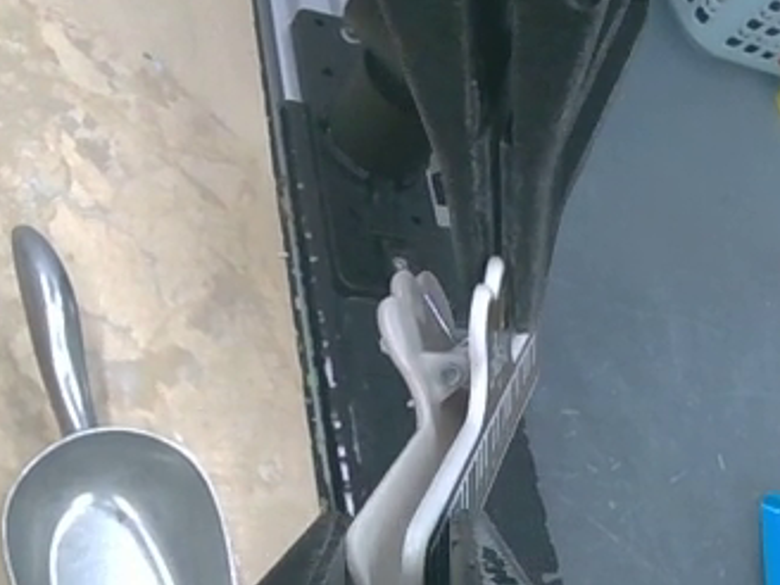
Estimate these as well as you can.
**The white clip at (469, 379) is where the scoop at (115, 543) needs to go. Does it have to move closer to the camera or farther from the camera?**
Closer

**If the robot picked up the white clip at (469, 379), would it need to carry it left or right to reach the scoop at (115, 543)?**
Left

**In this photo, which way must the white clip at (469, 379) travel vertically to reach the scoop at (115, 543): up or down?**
Down

